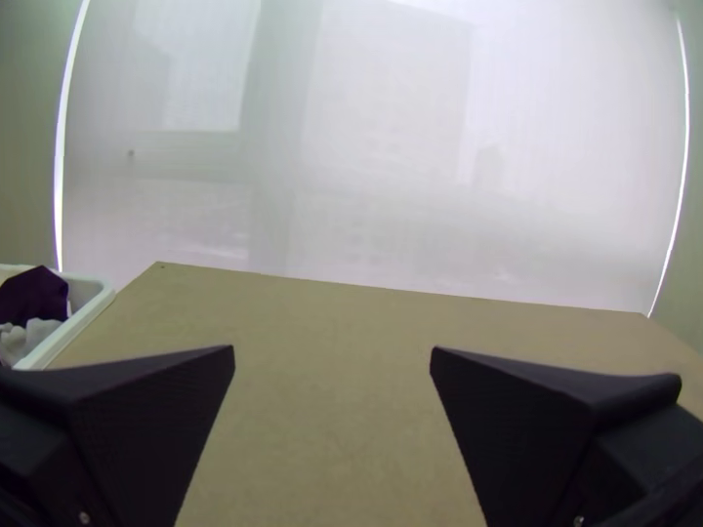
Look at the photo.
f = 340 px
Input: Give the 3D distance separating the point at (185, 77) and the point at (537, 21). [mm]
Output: 812 millimeters
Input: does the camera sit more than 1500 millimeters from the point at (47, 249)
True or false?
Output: false
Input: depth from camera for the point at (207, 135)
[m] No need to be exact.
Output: 0.59 meters
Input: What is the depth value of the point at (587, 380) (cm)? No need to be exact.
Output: 5 centimeters
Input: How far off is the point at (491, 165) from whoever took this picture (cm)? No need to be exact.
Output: 67 centimeters
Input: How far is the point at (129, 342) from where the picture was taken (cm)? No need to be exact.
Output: 28 centimeters
